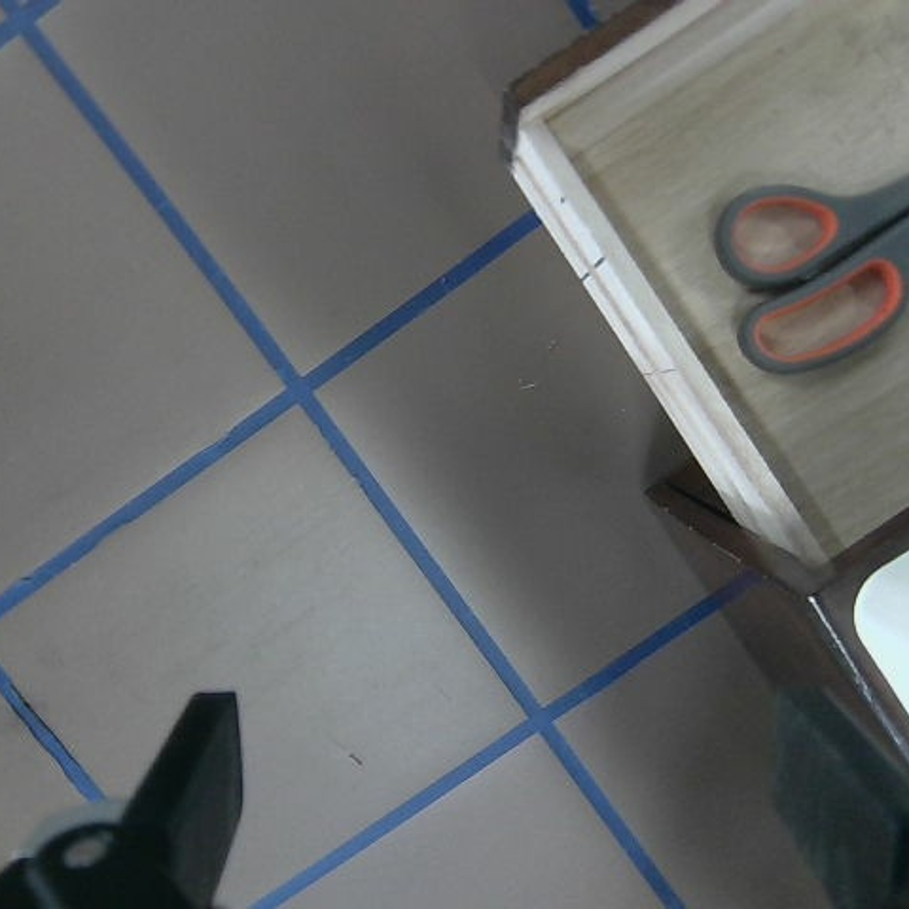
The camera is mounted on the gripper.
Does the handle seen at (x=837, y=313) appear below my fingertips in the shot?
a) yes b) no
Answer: b
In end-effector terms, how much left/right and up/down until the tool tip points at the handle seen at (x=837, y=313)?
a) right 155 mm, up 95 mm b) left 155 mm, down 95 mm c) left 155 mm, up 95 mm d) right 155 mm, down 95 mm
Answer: a
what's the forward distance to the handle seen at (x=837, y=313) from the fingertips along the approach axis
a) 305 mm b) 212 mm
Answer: b
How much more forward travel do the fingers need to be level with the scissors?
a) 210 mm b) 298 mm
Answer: a
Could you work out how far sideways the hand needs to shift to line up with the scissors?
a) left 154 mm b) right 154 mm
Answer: b
